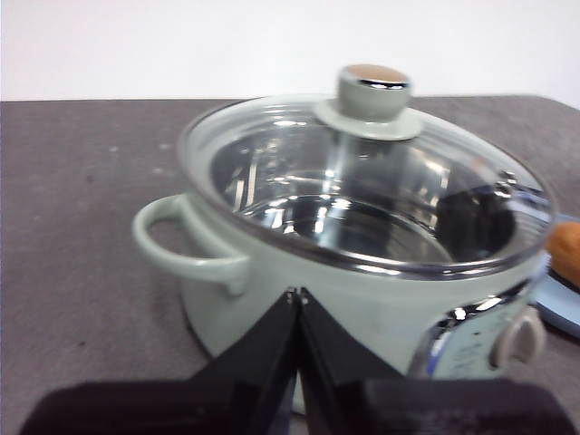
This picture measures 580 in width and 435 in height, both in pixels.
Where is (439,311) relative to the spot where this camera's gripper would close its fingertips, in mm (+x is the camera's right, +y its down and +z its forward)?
(70, 18, 68)

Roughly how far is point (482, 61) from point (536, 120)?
186 millimetres

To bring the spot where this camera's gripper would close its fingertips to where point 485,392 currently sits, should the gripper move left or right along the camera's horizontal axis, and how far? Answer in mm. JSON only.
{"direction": "right", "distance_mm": 25}

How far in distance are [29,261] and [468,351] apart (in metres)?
0.353

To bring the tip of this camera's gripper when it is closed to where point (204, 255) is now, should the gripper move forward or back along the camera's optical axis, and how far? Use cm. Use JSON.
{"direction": "forward", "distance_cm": 9.1}

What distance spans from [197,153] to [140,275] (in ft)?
0.485

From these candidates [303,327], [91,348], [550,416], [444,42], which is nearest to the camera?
[550,416]

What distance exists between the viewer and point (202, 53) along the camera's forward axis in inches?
28.21

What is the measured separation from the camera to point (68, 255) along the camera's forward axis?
370mm

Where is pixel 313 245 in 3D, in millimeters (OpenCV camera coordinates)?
(8, 12, 188)

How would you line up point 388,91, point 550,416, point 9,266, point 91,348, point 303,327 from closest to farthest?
point 550,416 < point 303,327 < point 388,91 < point 91,348 < point 9,266

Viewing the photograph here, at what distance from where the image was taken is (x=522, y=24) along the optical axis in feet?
3.033

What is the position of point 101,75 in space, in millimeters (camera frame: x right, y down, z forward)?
(-319, -233, 677)

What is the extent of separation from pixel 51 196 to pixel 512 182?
439 millimetres

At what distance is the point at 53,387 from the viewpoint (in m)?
0.268

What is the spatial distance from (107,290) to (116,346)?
0.198ft

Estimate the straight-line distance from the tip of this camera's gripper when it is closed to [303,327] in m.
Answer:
0.028

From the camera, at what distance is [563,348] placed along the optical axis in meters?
0.343

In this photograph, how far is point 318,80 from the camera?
827 mm

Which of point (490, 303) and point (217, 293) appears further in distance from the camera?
point (217, 293)

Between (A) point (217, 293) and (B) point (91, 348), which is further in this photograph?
(B) point (91, 348)

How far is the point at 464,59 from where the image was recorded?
3.056 ft

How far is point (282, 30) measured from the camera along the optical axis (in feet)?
2.447

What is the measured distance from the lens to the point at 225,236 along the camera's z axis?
0.213m

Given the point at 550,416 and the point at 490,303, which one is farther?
the point at 490,303

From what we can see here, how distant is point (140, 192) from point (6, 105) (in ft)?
1.110

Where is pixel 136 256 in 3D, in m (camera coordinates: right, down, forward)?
(-0.148, 0.035, 0.381)
